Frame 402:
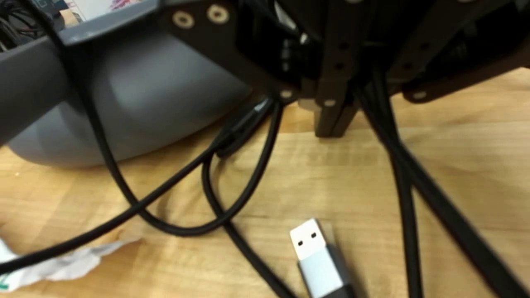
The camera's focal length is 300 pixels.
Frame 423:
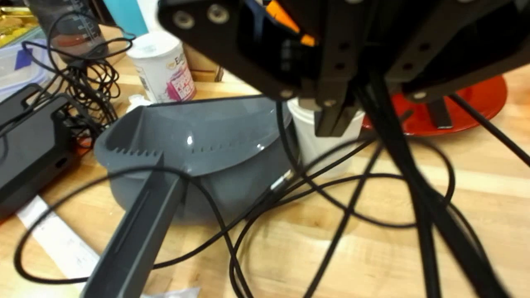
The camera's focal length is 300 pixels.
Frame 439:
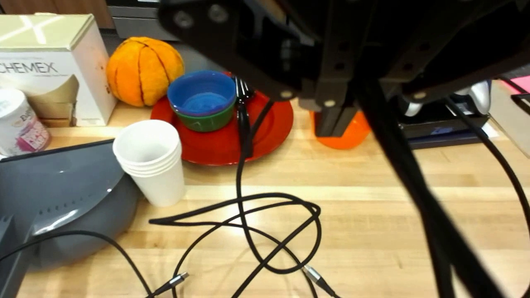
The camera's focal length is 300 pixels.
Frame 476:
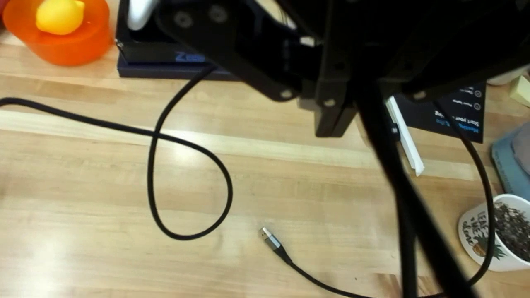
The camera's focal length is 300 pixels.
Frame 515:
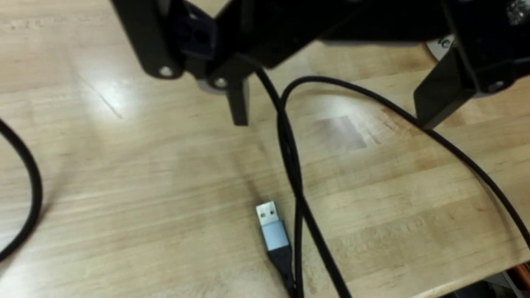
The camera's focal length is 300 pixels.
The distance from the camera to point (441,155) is 226 millimeters.
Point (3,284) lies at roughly 151 millimeters from the camera.
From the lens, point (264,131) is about 209 millimeters away.
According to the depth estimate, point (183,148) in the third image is 457 millimeters from the camera.
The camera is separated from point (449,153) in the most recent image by 228 millimeters.
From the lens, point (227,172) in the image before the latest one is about 378 millimeters away.
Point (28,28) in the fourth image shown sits 374 millimeters from the camera.
